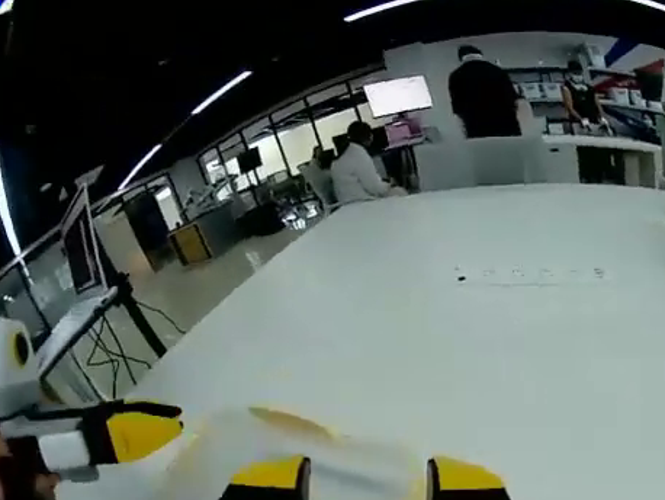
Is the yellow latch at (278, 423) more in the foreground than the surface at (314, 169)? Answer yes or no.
Yes

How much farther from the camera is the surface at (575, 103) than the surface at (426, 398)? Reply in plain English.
From the viewpoint, the surface at (575, 103) is farther than the surface at (426, 398) by approximately 2075 millimeters.

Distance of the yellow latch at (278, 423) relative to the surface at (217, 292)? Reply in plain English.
The estimated distance from the yellow latch at (278, 423) to the surface at (217, 292) is 2662 millimeters.

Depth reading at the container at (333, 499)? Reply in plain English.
The z-distance from the camera to the container at (333, 499) is 169 millimeters.

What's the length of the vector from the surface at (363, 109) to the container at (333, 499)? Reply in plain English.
In the real scene, the surface at (363, 109) and the container at (333, 499) are separated by 5077 millimeters, point to point.

